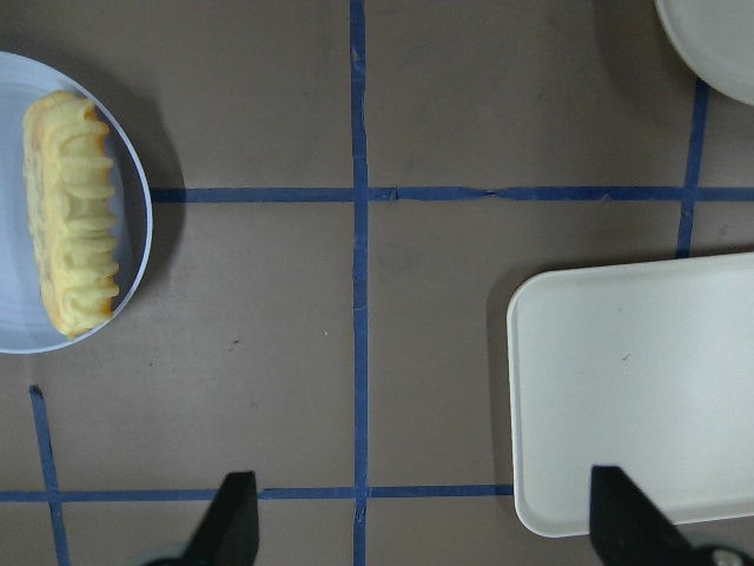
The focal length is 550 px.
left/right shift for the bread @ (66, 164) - 0.194 m left.
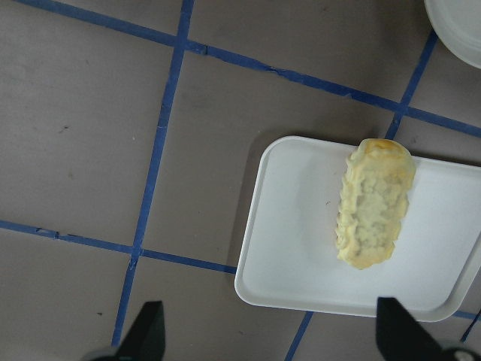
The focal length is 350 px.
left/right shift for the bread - 0.120 m right.
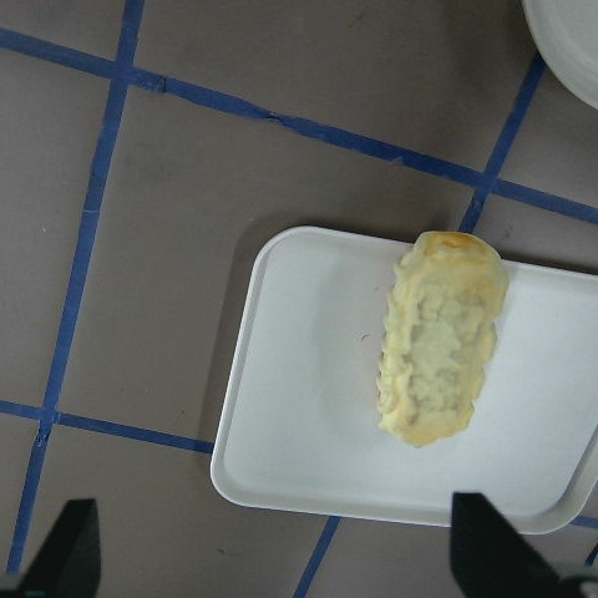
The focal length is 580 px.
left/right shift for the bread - 0.117 m right.
